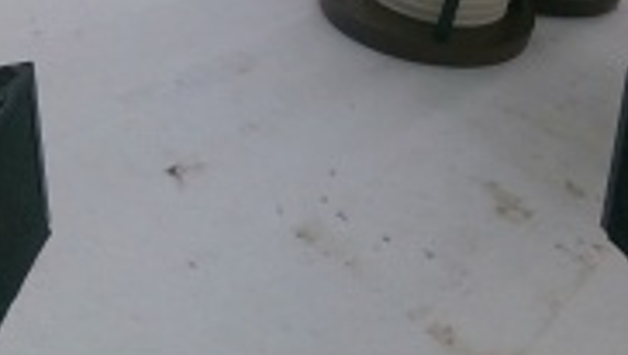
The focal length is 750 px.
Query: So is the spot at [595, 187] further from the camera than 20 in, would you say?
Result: No
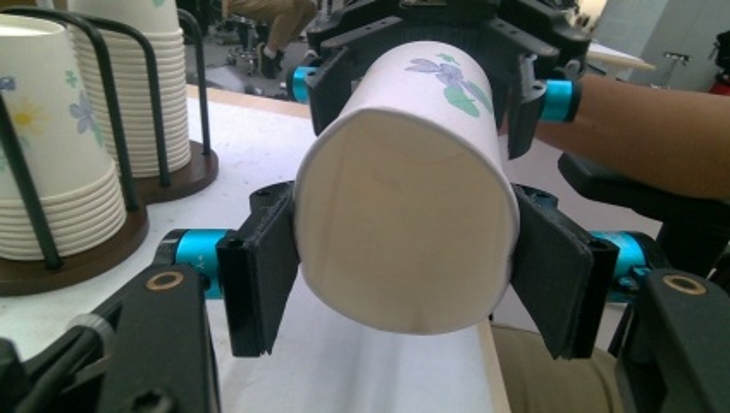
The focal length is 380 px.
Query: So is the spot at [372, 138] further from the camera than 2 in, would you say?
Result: Yes
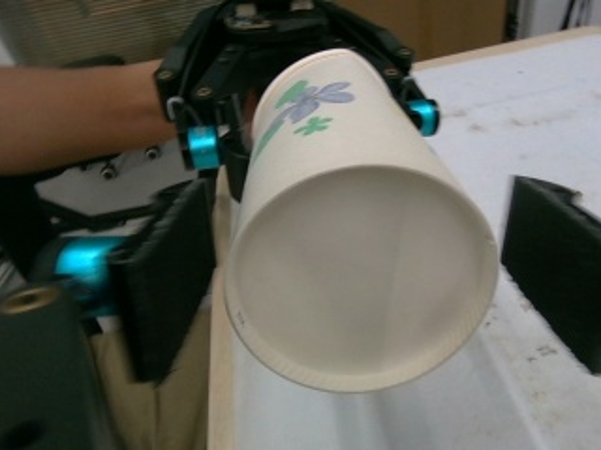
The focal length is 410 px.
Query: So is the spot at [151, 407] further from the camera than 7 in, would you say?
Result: Yes
